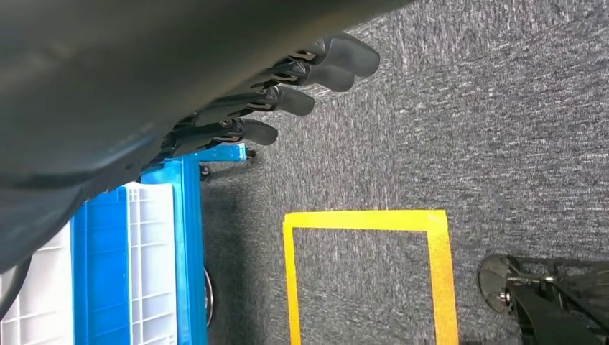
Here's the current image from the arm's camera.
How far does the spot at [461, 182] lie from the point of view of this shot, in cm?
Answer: Roughly 54.3 cm from the viewpoint.
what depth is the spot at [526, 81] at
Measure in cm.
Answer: That's 47.2 cm.
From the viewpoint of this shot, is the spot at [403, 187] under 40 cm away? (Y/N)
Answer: N.
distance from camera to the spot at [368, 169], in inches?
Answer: Depth: 26.6 in.
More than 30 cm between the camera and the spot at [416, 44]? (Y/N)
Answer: Y.
